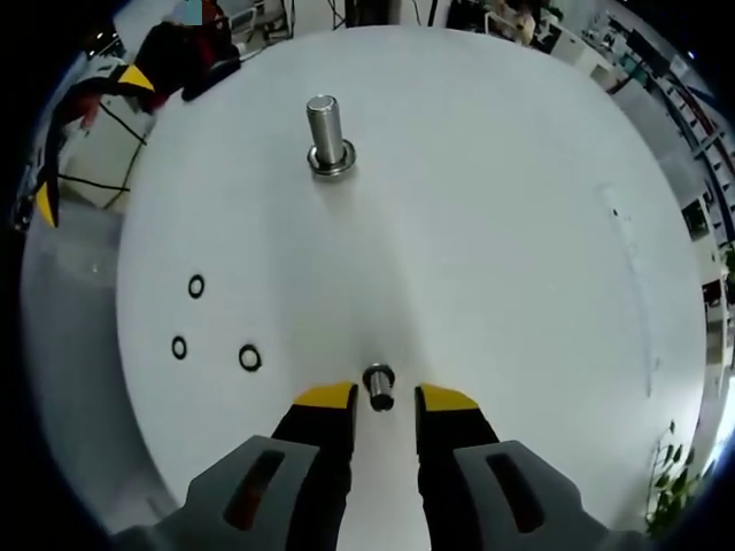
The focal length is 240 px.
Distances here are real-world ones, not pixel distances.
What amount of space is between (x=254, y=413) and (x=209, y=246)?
0.428ft

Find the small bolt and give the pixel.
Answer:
(379,385)

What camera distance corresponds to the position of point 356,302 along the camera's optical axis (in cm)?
15.3

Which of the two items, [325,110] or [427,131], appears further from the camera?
[427,131]

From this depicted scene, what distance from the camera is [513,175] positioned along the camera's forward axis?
0.589 ft

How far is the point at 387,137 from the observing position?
0.603 feet

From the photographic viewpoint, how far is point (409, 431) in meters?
0.14

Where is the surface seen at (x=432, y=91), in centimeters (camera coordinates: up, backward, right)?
(21.0, -20.5, 6.3)

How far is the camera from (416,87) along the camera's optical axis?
0.20 metres

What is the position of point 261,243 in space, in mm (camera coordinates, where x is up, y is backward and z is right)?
(27, -160, -82)

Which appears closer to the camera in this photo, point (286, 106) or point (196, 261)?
point (196, 261)

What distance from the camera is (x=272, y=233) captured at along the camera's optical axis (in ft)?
0.53

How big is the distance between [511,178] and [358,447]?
24.3 centimetres

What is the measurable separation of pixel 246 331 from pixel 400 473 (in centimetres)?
14.3

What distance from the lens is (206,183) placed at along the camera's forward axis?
17.4 cm

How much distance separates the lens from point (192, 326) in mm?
145
